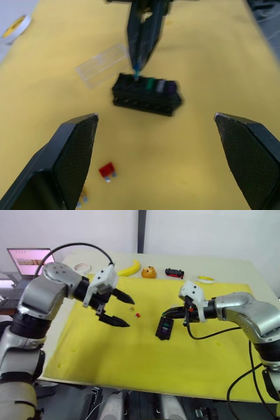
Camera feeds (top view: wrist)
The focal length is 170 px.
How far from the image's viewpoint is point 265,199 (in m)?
0.062

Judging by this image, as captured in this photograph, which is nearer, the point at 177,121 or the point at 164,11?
the point at 164,11

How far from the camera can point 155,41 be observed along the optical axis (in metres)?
0.163

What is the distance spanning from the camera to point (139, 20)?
16.8 cm

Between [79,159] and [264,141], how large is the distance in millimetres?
75

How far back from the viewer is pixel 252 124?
7.4 cm

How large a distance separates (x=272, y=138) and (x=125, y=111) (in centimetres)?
20.5

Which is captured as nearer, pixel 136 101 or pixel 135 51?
pixel 135 51

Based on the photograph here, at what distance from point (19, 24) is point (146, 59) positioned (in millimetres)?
417

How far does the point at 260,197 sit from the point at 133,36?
0.499 feet

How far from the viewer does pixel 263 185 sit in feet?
0.206

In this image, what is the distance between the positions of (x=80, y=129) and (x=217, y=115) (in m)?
0.075

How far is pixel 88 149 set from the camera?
86 mm

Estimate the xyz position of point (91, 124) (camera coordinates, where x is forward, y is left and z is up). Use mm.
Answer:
(92, 26, -10)

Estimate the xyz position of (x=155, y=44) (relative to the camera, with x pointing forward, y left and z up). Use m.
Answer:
(0.165, -0.014, 0.060)

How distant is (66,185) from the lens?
63 mm

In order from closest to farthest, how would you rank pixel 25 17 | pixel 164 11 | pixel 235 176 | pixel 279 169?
pixel 279 169 → pixel 235 176 → pixel 164 11 → pixel 25 17

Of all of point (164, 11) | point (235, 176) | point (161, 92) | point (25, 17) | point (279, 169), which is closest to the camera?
point (279, 169)

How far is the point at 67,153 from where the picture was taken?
6.4 cm

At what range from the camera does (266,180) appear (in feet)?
0.200

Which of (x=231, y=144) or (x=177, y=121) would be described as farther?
(x=177, y=121)

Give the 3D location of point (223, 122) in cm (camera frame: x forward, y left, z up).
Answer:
(9.2, -4.5, -0.9)

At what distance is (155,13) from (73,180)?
153 mm
